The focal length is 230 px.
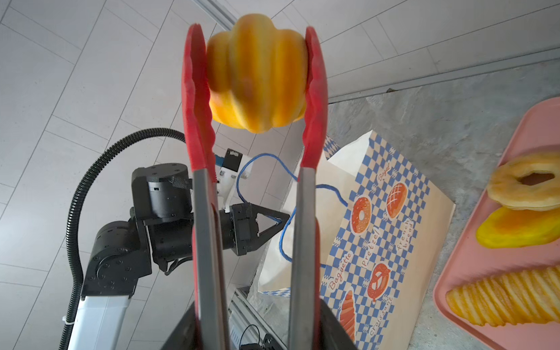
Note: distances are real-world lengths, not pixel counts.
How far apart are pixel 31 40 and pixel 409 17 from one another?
80.5cm

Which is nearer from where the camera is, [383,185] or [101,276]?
[101,276]

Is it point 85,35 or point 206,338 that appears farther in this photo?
point 85,35

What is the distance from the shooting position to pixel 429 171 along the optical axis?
0.514 meters

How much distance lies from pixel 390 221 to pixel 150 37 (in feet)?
2.242

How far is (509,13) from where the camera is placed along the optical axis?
43.4 cm

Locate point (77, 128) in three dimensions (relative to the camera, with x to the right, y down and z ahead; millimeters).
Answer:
(-496, -106, 509)

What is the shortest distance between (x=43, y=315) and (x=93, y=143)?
1.419 ft

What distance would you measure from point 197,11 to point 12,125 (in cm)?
51.4

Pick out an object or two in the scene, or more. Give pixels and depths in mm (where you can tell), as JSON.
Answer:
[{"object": "ring doughnut", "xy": [512, 188]}, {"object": "long baguette", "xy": [522, 297], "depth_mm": 336}, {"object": "ridged bun", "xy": [257, 77], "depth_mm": 118}, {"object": "paper bag", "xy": [376, 244], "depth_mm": 344}, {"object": "pink tray", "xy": [540, 349]}]

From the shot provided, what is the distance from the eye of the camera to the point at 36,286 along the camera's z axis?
499mm

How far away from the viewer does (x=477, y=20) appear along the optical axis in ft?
1.513

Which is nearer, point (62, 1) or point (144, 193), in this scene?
point (144, 193)

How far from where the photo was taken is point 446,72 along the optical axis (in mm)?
579

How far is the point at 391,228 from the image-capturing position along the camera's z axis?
35.8 centimetres

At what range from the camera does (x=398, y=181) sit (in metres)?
0.356

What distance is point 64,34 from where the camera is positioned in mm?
475

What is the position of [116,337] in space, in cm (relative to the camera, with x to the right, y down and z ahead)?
(-21.1, 19.5, 26.7)
